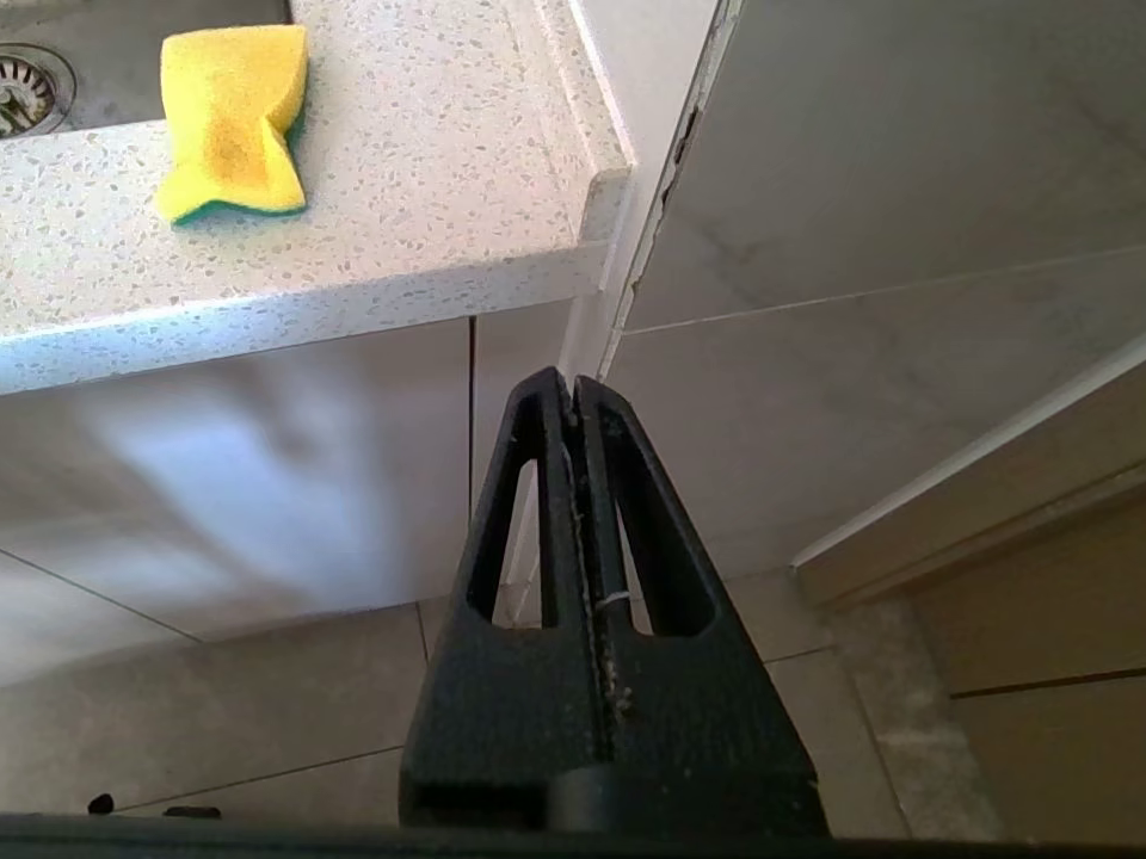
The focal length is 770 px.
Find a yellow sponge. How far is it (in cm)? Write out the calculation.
Location: (234, 69)
Edge pixels: (167, 122), (291, 124)
Apparent size = √((291 - 167)² + (124 - 122)²) = 124 px
Real size ≈ 5.1 cm
Distance from the camera = focal length × real size / apparent size = 770 × 5.1 / 124 = 31.7 cm
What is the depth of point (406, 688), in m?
1.14
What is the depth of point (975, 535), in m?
0.80
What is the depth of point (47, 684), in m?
1.14
